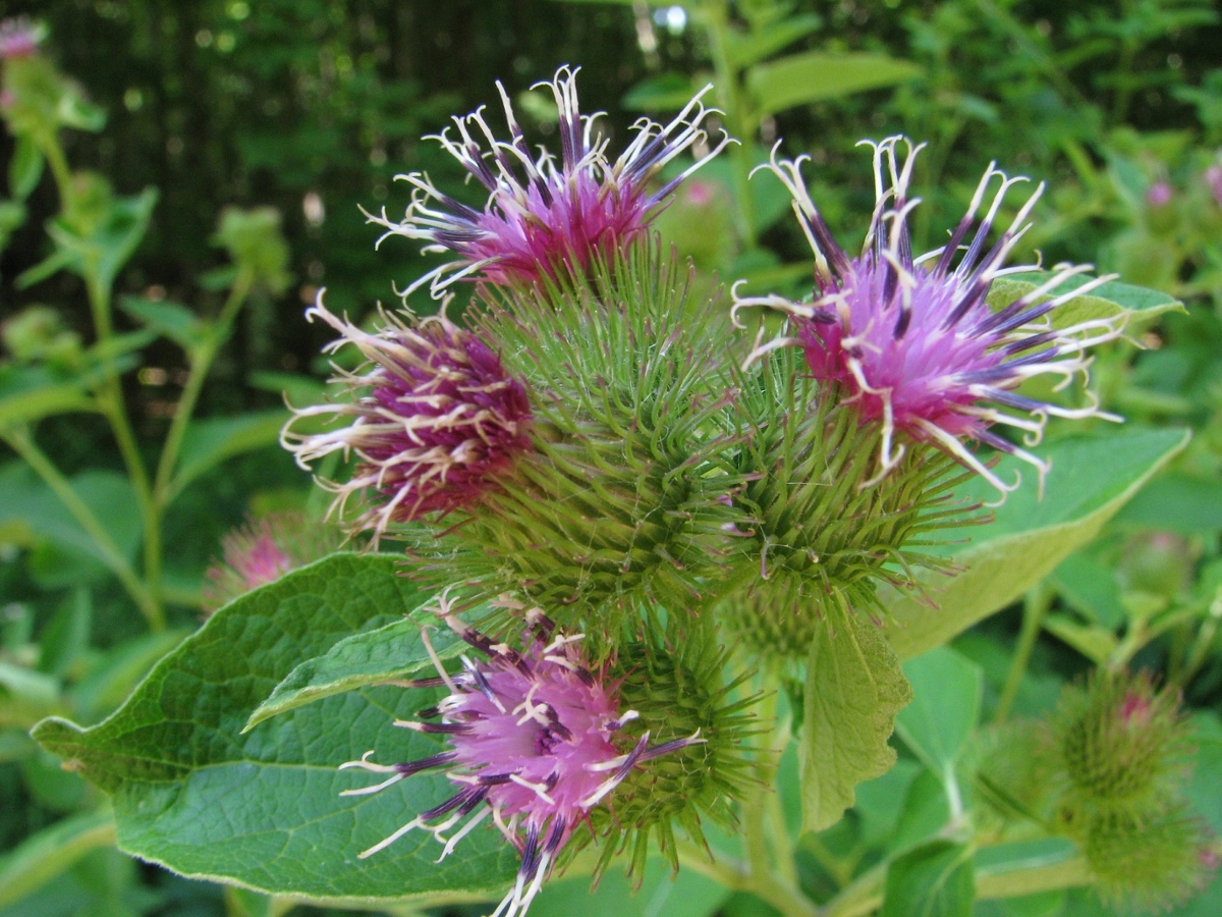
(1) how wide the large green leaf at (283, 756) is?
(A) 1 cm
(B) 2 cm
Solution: B
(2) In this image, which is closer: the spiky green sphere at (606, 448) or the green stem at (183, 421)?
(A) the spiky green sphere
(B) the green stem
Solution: A
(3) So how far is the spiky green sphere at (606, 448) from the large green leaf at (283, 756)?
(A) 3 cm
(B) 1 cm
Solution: A
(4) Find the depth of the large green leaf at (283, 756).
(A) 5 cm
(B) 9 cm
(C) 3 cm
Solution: B
